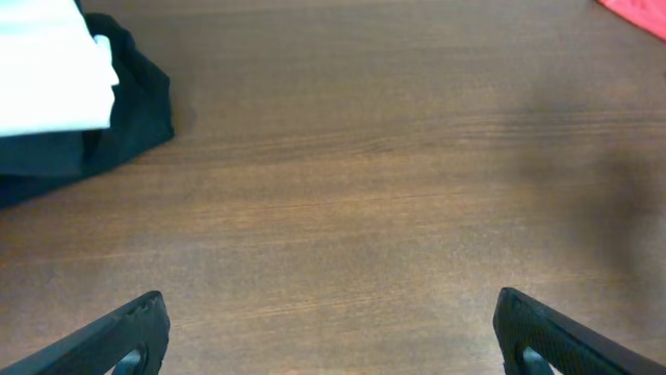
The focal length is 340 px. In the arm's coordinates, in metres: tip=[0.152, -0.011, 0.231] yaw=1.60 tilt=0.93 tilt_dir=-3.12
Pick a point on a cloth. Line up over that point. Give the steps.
Cloth: pixel (139, 130)
Where the gripper would land: (329, 343)
Gap right in the image ≈ -0.215 m
Gap up in the image ≈ 0.213 m
Image right, in the arm's axes = (cos(yaw), sin(yaw)) = (cos(1.60), sin(1.60)) = (-0.029, 1.000)
Image up, in the arm's axes = (-sin(yaw), cos(yaw)) = (-1.000, -0.029)
Move = gap right · image right + gap up · image up = -0.215 · (-0.029, 1.000) + 0.213 · (-1.000, -0.029) = (-0.207, -0.221) m
New position = tip + move = (0.152, -0.011) + (-0.207, -0.221) = (-0.055, -0.232) m
Length of the move = √((-0.207)² + (-0.221)²) = 0.303 m
Already lined up (within 0.02 m)? 0.303 ≥ 0.02, so no
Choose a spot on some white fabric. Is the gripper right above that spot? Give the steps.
White fabric: pixel (58, 77)
Where the gripper would land: (329, 343)
Gap right in the image ≈ -0.269 m
Gap up in the image ≈ 0.232 m
Image right, in the arm's axes = (cos(yaw), sin(yaw)) = (cos(1.60), sin(1.60)) = (-0.029, 1.000)
Image up, in the arm's axes = (-sin(yaw), cos(yaw)) = (-1.000, -0.029)
Move = gap right · image right + gap up · image up = -0.269 · (-0.029, 1.000) + 0.232 · (-1.000, -0.029) = (-0.224, -0.276) m
New position = tip + move = (0.152, -0.011) + (-0.224, -0.276) = (-0.072, -0.287) m
Length of the move = √((-0.224)² + (-0.276)²) = 0.355 m
Lined up (within 0.02 m)? 0.355 ≥ 0.02, so no
